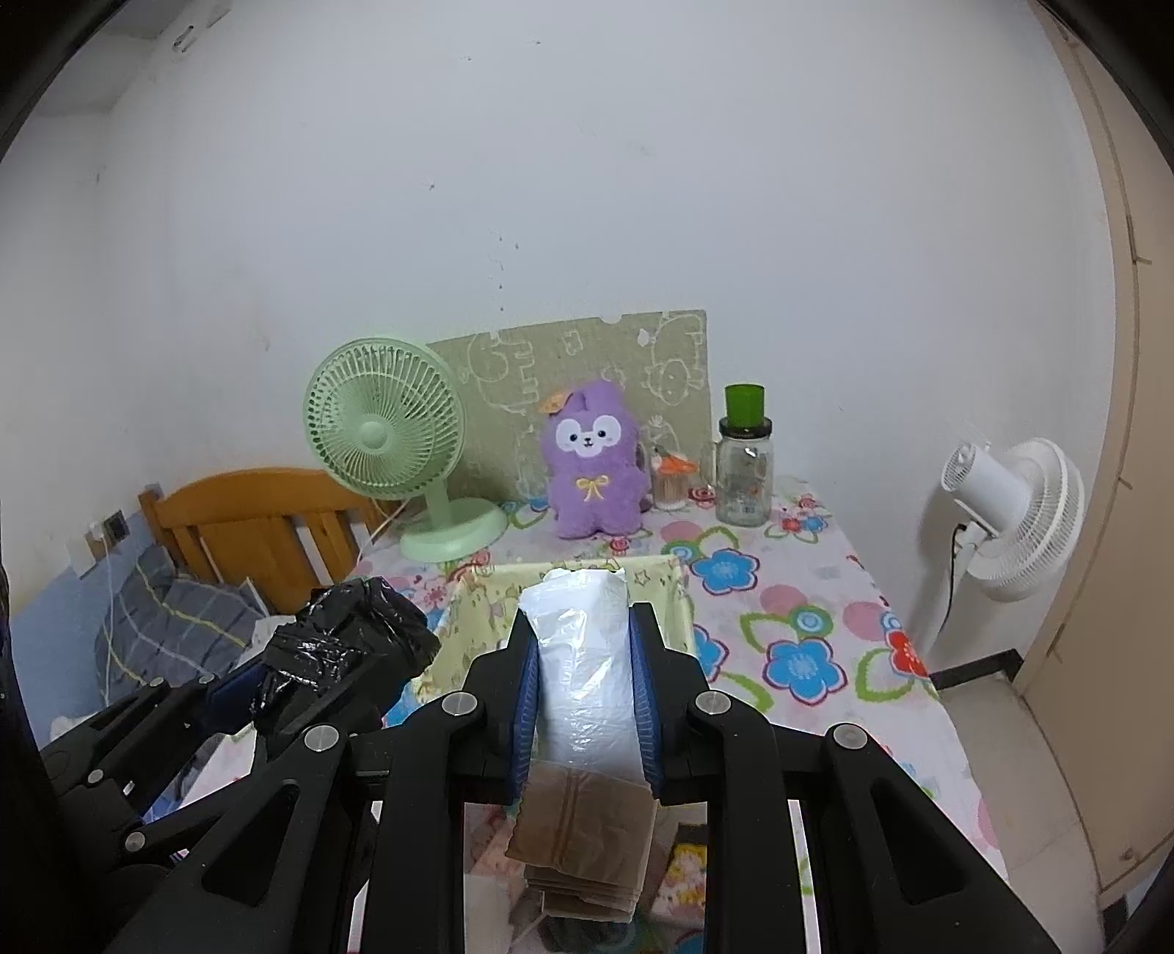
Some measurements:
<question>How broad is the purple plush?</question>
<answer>That'd be about 12.2 cm.</answer>
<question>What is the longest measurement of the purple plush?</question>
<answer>It comes to about 21.8 cm.</answer>
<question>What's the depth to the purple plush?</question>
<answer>Around 59.8 cm.</answer>
